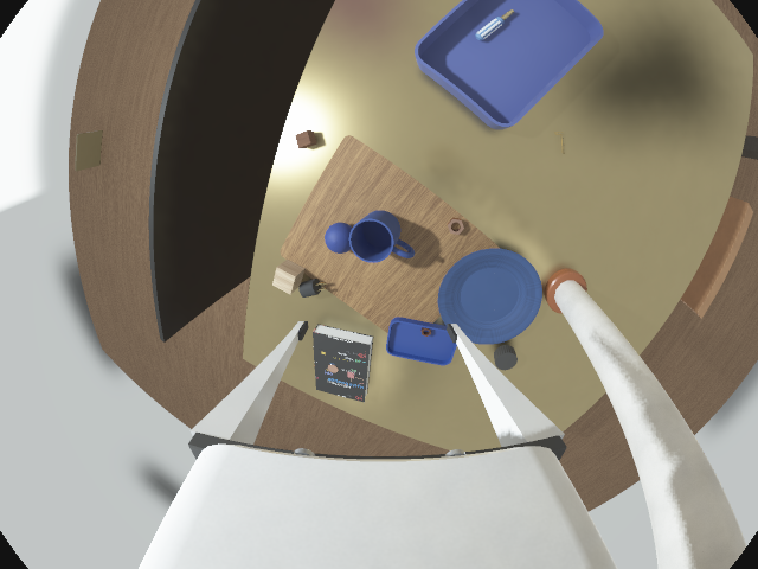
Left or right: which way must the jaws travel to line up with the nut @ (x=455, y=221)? right
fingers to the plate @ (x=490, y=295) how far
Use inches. 16.4 inches
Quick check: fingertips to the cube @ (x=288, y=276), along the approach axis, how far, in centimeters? 38.4 centimeters
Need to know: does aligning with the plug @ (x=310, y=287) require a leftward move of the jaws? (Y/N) Y
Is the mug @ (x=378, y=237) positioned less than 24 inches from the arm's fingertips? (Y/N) Y
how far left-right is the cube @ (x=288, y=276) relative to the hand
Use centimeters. left by 17.7 centimeters
